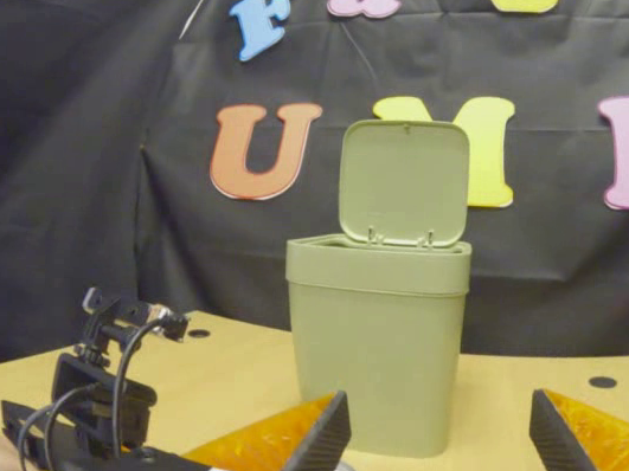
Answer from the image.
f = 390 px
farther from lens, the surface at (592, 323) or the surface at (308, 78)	surface at (308, 78)
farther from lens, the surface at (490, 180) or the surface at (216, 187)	surface at (216, 187)
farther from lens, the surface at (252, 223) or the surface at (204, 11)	surface at (204, 11)
